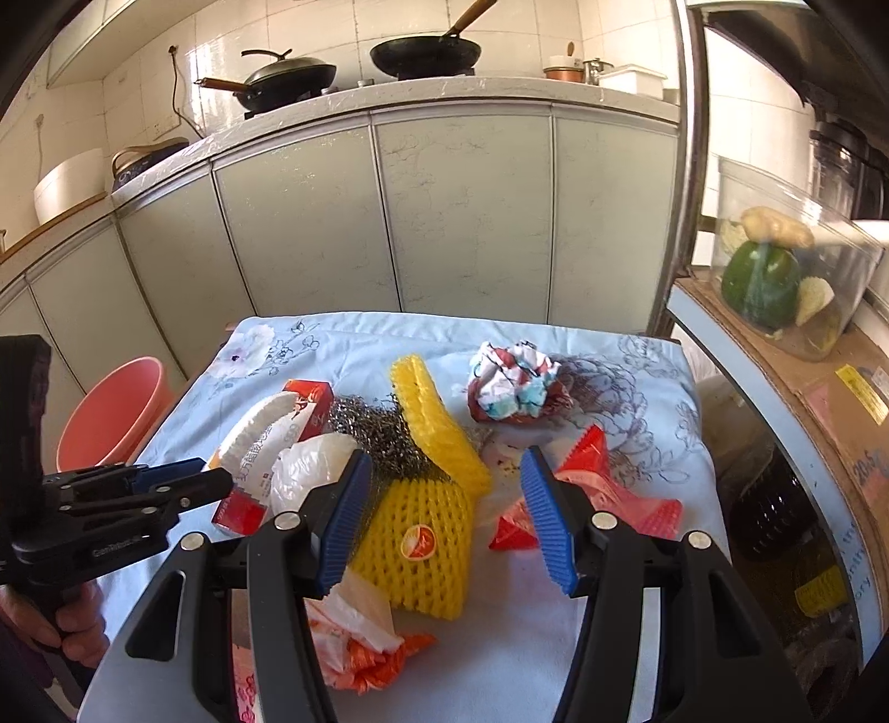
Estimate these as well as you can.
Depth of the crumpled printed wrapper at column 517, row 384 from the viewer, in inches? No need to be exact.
Around 9 in
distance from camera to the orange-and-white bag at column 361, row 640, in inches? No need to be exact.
Around 4 in
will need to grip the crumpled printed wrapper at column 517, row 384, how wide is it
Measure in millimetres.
Around 61 mm
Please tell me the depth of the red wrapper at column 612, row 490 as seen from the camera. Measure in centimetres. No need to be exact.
Around 15 cm
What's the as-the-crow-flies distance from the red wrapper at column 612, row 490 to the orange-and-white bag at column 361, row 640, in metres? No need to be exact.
Around 0.13 m
